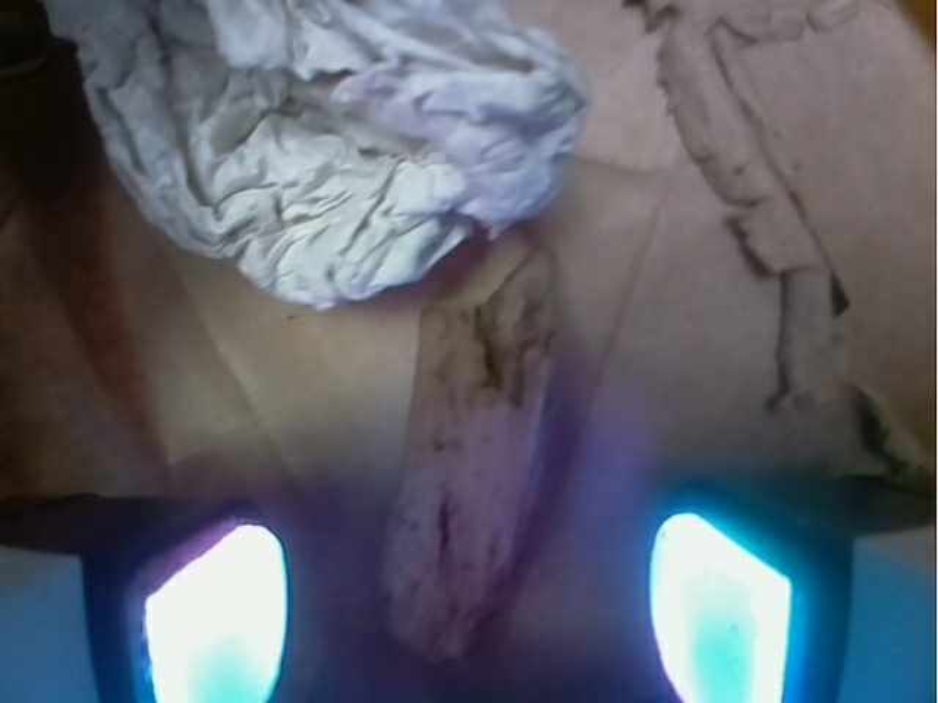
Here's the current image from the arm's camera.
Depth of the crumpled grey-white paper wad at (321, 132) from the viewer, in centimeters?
About 5.6 cm
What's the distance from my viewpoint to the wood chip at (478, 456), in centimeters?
About 7.0 cm
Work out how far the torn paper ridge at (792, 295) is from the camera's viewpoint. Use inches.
About 2.7 in
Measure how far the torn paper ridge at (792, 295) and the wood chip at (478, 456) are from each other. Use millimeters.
About 52 mm
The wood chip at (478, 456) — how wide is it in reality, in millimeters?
About 21 mm
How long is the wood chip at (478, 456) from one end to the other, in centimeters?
About 6.4 cm
